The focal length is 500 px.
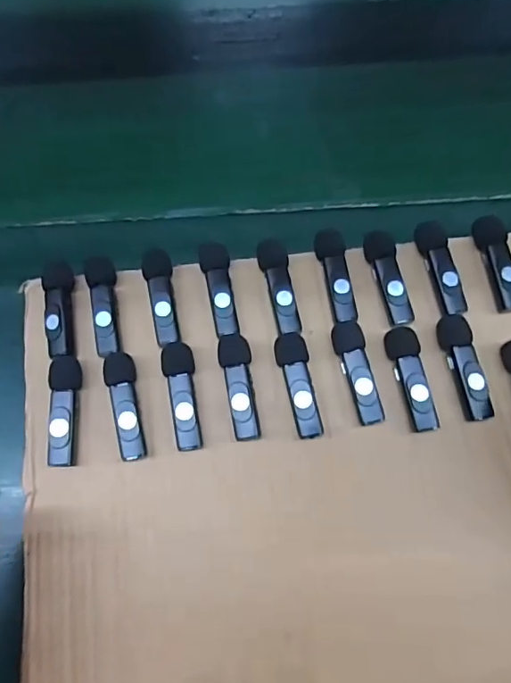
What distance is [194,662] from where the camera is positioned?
0.906ft

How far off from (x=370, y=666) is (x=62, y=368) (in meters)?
0.247

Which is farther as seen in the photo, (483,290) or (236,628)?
(483,290)

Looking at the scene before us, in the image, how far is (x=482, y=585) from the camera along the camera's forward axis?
0.292 m

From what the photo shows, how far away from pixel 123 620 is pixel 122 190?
58.2cm

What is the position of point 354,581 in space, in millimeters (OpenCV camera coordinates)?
(58, 141, 300)

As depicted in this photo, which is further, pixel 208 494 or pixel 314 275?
pixel 314 275

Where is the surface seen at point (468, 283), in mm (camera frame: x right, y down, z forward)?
(144, -39, 342)

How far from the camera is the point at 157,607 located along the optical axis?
28.4 centimetres

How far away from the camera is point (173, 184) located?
29.65 inches

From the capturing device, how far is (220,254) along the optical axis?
0.330m

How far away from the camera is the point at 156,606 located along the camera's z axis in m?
0.284

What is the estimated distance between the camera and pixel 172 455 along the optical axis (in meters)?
0.305

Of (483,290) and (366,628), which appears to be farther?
(483,290)

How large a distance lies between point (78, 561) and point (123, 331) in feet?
0.455

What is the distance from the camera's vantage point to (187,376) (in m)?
0.307

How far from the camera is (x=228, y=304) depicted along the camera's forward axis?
31.8 centimetres

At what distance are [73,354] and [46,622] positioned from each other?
0.498 feet

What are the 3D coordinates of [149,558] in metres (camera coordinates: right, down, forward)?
(-0.062, 0.125, 0.290)

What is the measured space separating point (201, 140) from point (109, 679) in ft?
2.234

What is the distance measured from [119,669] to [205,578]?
64 mm
